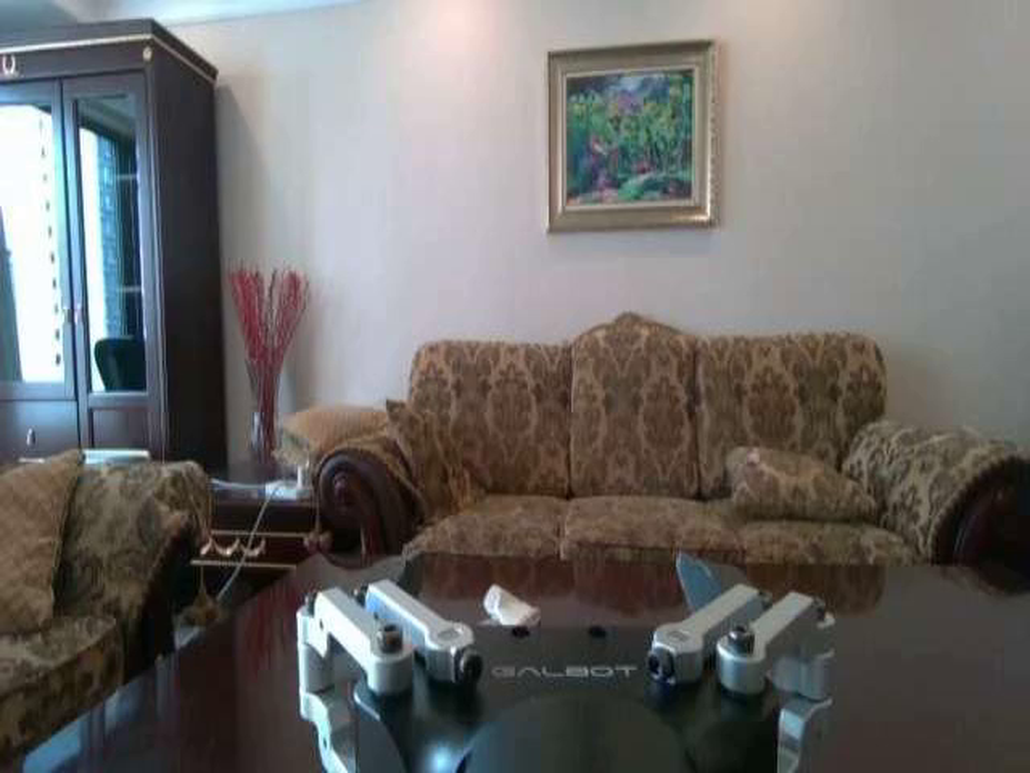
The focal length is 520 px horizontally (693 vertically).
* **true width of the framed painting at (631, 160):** 0.77 metres.
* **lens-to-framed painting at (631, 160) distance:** 2.48 metres.
